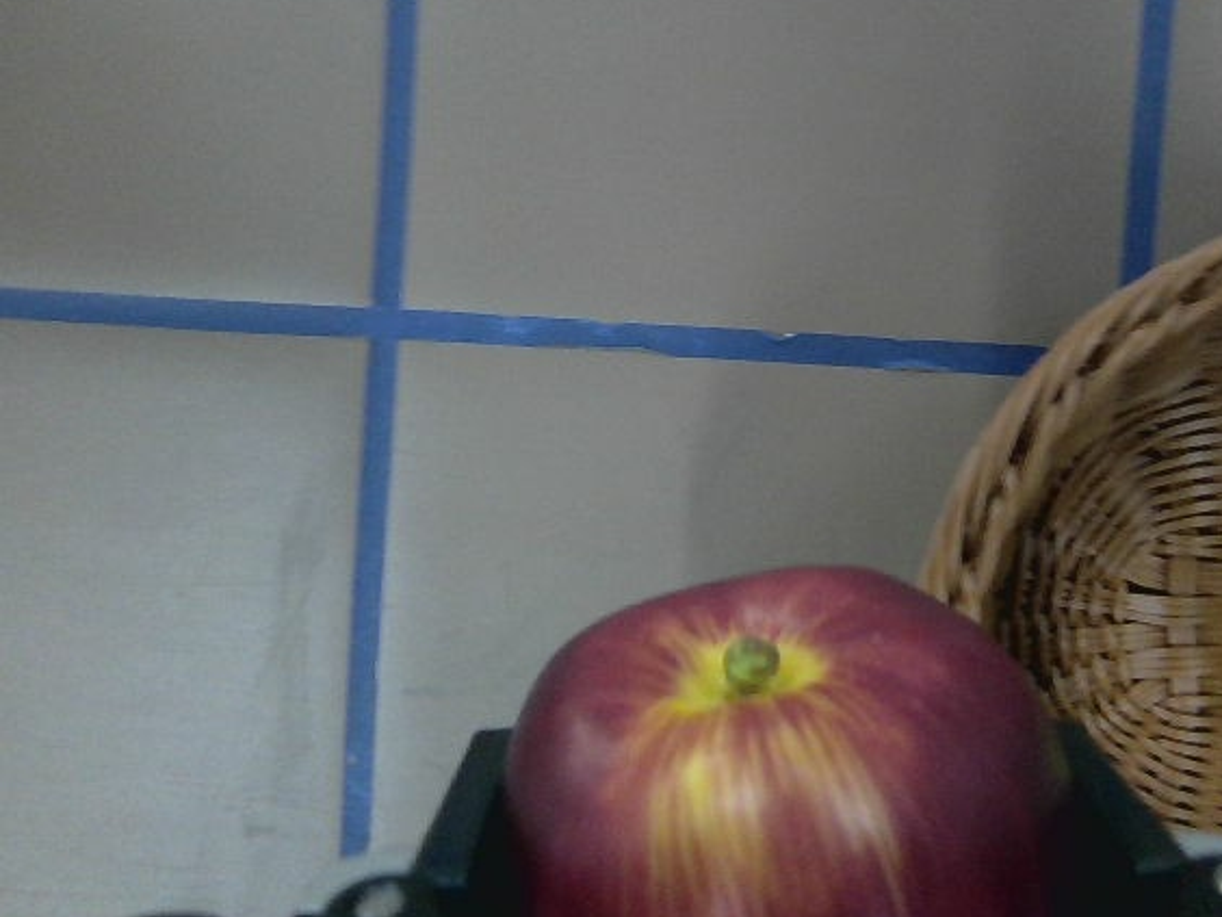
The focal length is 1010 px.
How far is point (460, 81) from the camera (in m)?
0.32
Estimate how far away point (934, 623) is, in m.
0.15
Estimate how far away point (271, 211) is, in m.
0.32
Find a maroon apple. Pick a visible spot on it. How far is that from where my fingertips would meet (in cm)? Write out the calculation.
Where the fingertips would meet: at (771, 764), depth ≈ 16.0 cm
Maroon apple: at (796, 742), depth ≈ 13.1 cm
Ahead = object depth − fingertip depth = 13.1 − 16.0 = -2.9 cm
Right of the fingertips ≈ 0.1 cm
Down from the fingertips ≈ -1.3 cm
Straight-line distance = √(ahead² + right² + down²) = √((-2.9)² + 0.1² + (-1.3)²) = 3.2 cm
